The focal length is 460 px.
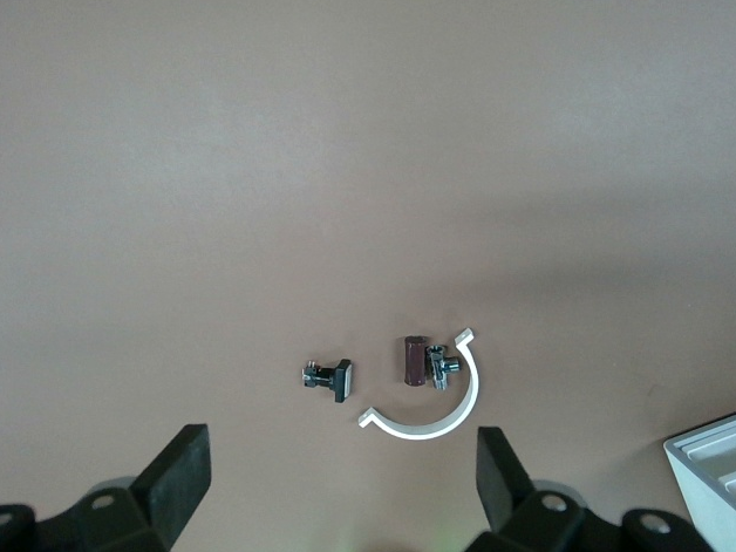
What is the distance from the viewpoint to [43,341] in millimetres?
628

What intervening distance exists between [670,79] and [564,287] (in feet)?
0.899

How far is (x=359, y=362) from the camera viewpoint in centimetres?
62.0

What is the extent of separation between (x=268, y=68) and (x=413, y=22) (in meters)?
0.178

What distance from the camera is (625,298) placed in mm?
590

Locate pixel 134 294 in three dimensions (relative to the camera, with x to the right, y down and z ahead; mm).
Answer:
(-315, 25, 610)

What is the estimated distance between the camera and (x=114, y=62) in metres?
0.546

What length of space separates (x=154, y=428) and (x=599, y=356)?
634 millimetres

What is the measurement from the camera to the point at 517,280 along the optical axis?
58.9cm

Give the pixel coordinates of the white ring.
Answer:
(424,433)

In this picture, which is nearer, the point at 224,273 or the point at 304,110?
the point at 304,110

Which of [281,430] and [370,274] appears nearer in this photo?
[370,274]

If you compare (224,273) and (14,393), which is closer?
(224,273)

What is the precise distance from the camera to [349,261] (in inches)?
23.26

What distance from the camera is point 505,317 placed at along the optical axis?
1.966 ft

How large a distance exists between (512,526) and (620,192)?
0.566 m

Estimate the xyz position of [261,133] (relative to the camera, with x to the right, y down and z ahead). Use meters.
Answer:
(-0.130, -0.175, 0.559)

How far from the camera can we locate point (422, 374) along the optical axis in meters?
0.595
